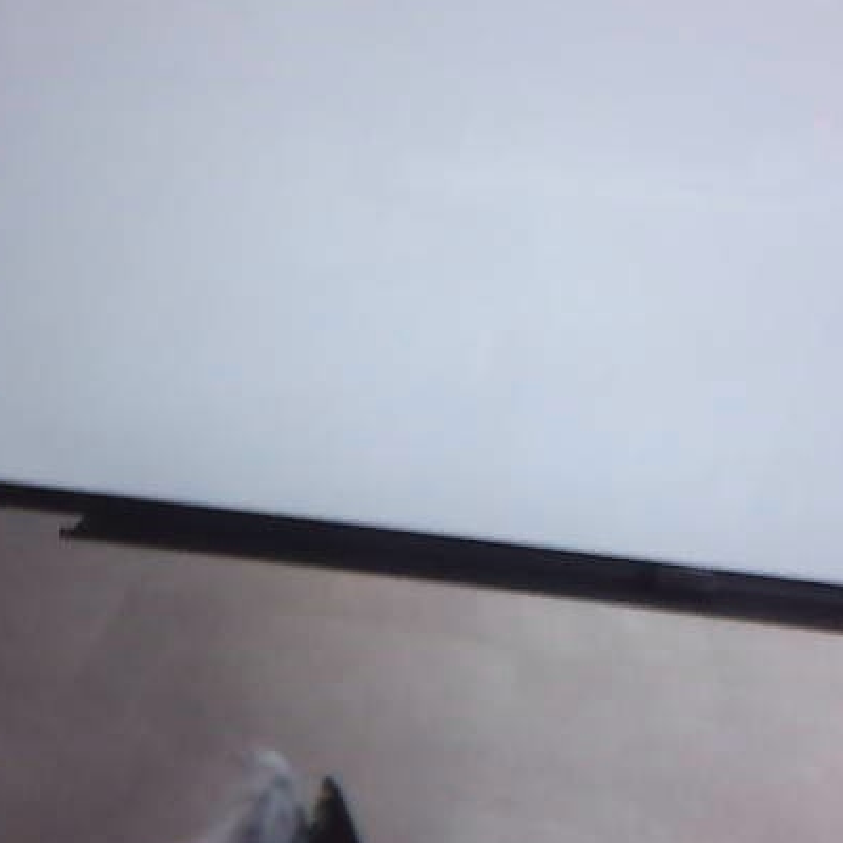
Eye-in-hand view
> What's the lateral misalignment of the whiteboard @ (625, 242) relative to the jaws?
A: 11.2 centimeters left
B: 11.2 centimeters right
B: 11.2 centimeters right
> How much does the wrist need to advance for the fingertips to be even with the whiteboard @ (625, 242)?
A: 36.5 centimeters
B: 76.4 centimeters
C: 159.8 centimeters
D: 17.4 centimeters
A: 36.5 centimeters
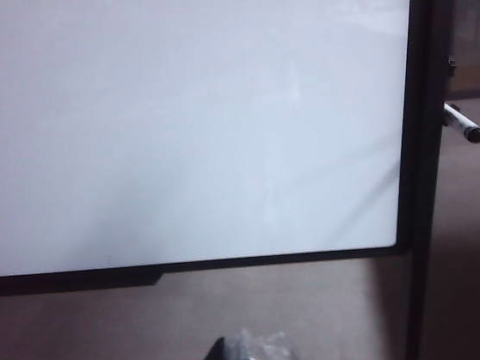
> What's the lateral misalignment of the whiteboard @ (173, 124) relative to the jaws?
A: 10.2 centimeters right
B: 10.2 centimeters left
B: 10.2 centimeters left
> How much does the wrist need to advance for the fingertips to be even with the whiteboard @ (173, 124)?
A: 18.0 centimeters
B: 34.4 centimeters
B: 34.4 centimeters
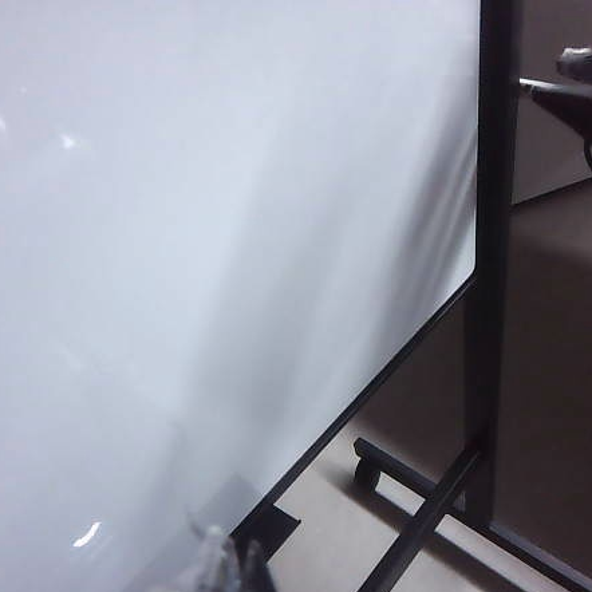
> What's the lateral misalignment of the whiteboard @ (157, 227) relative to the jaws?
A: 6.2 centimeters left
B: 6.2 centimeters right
A: 6.2 centimeters left
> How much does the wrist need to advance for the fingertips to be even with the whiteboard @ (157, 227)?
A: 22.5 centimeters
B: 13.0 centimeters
A: 22.5 centimeters
